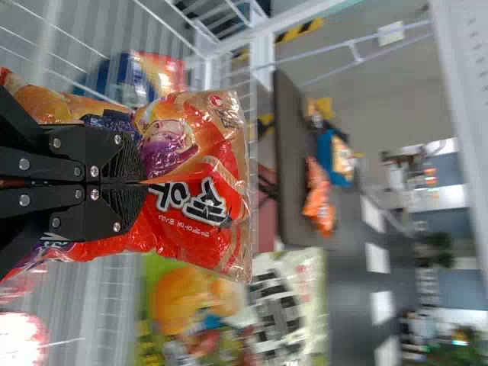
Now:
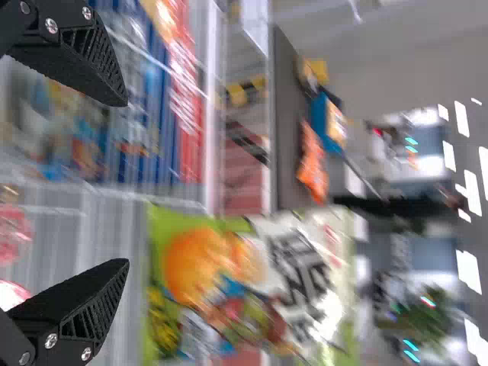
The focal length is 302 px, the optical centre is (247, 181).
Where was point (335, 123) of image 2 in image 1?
[341, 159]
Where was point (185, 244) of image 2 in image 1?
[171, 282]
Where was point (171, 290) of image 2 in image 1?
[159, 323]
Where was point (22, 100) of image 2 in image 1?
hidden
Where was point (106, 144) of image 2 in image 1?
hidden
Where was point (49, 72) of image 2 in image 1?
moved
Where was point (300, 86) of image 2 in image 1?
[305, 124]
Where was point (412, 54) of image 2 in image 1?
[415, 90]
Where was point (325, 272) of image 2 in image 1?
[297, 310]
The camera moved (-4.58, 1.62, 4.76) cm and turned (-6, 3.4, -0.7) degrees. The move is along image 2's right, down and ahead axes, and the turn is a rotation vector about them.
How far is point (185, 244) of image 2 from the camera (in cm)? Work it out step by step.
Match in image 1: (171, 282)
Lens distortion: small
With the camera's turn undone = (171, 282) rotated by (6, -3.4, 0.7) degrees = (153, 248)
Parallax in x = 153 - 185 = -32 px
Pixels from centre = 153 - 247 = -94 px
Depth = (focal length * move right - pixels from centre * move ahead) / parallax = (302 * (-4.58) - (-94) * 4.76) / (-32) = (-1383.16 - (-447.44)) / (-32) = -935.72 / (-32) = 29.2 cm
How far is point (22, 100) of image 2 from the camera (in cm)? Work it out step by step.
Match in image 1: hidden, so can't triangulate
Estimated depth: about 39.4 cm
